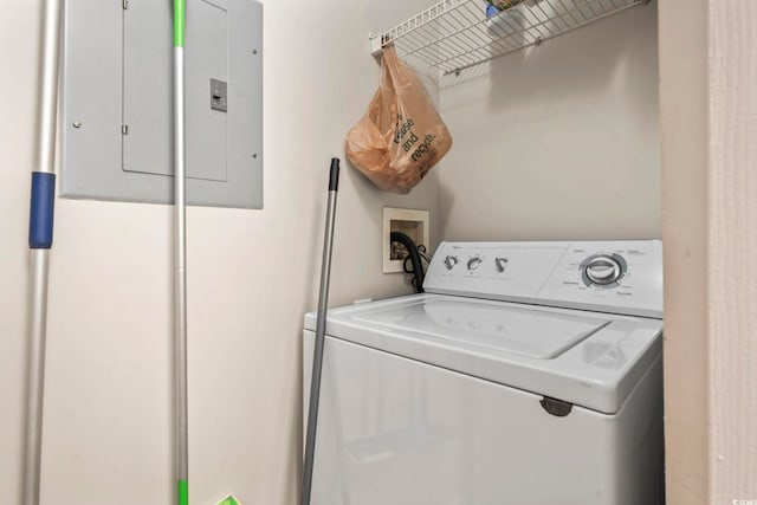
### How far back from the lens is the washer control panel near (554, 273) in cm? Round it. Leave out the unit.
117

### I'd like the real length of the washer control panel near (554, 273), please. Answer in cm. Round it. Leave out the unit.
63

